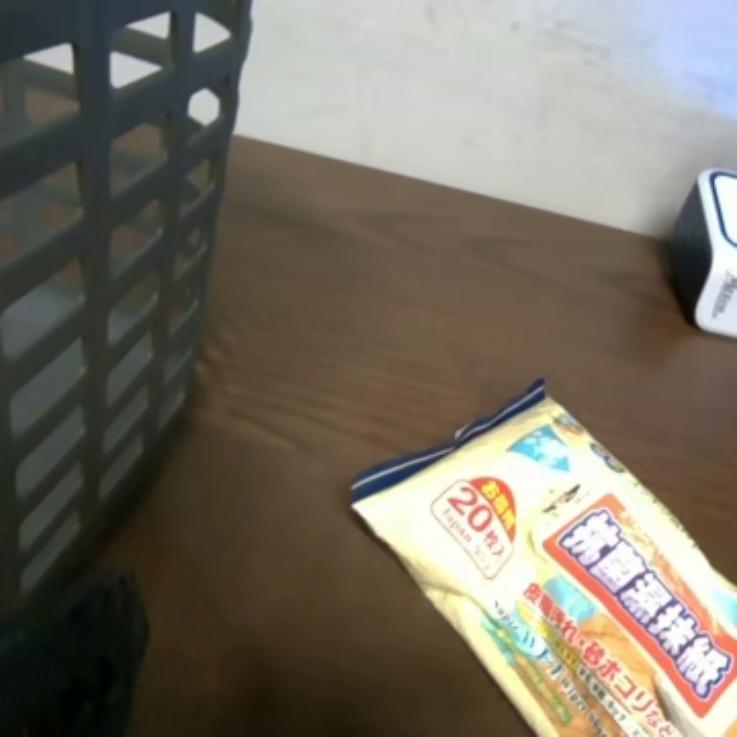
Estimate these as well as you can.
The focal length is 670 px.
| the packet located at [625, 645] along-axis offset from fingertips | 11 cm. |
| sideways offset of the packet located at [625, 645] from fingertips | Right: 6 cm. |
